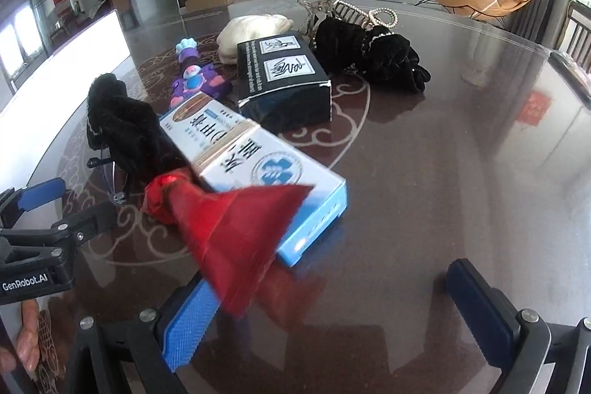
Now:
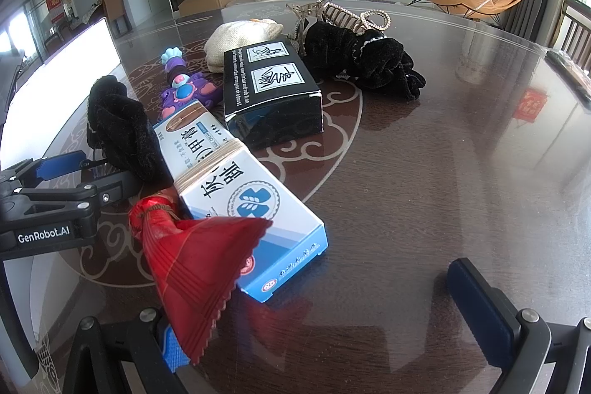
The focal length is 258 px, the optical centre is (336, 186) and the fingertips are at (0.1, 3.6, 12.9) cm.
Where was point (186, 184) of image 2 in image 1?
[205, 164]
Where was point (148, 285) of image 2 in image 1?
[162, 261]
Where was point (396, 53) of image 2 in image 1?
[403, 48]
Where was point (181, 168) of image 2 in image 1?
[196, 151]
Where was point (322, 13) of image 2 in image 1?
[332, 10]
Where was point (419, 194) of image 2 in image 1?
[423, 180]
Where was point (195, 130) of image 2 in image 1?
[205, 116]
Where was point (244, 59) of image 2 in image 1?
[257, 50]
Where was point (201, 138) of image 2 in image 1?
[213, 122]
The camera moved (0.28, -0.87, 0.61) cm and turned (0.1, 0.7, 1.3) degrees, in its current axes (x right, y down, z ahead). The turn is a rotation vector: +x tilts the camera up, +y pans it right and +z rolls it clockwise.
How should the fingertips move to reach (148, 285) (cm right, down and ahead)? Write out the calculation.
Match in image 1: (162, 261)
Lens distortion: too large to triangulate
Estimated depth ≈ 10.3 cm
Right of the camera ≈ -10.1 cm
Down from the camera ≈ 5.3 cm
From the fingertips = (right, down, depth) - fingertips = (-10.1, 5.3, 10.3) - (0.1, 3.6, 12.9) = (-10.2, 1.7, -2.6) cm
Between the fingers? no
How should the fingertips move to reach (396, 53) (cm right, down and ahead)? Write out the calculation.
Match in image 1: (403, 48)
Lens distortion: too large to triangulate
Estimated depth ≈ 16.3 cm
Right of the camera ≈ 4.3 cm
Down from the camera ≈ -9.5 cm
From the fingertips = (right, down, depth) - fingertips = (4.3, -9.5, 16.3) - (0.1, 3.6, 12.9) = (4.2, -13.1, 3.4) cm
Between the fingers? no
